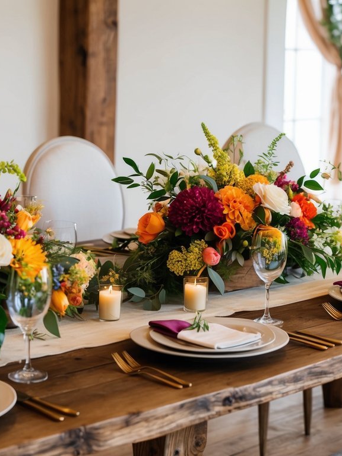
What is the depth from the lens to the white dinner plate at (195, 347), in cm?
134.7
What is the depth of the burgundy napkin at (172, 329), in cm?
137.6
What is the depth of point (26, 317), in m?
1.158
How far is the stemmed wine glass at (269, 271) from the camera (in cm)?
149.2
